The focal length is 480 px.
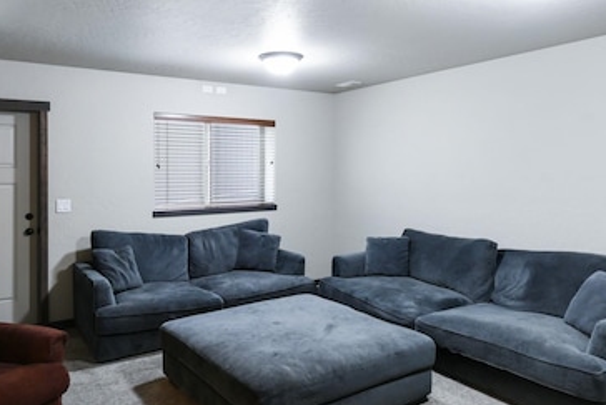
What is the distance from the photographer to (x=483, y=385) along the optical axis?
11.1 feet

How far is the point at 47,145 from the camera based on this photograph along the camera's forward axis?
4233mm

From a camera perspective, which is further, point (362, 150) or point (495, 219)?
point (362, 150)

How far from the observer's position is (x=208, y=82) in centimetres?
519

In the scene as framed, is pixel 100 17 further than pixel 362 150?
No

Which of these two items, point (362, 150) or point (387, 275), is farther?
point (362, 150)

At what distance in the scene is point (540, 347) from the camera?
118 inches

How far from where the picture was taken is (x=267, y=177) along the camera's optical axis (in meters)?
5.82

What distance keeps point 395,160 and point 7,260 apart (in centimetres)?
404

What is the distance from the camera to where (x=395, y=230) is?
5.50 metres

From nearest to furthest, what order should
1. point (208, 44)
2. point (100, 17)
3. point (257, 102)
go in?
1. point (100, 17)
2. point (208, 44)
3. point (257, 102)

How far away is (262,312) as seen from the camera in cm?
350

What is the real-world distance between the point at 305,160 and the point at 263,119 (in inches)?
31.4

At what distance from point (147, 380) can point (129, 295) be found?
83 centimetres

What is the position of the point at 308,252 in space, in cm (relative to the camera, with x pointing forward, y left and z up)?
(617, -6, -63)

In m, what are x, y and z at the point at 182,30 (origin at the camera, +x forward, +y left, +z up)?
(3.30, 0.86, 1.22)

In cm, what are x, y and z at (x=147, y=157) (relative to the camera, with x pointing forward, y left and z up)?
(483, 161, 47)

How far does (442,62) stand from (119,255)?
11.4ft

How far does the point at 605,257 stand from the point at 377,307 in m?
1.70

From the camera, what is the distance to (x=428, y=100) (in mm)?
5046

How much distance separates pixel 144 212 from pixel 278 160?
5.76 ft

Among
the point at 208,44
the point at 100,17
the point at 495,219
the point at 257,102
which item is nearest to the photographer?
the point at 100,17

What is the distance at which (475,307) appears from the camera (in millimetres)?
3901
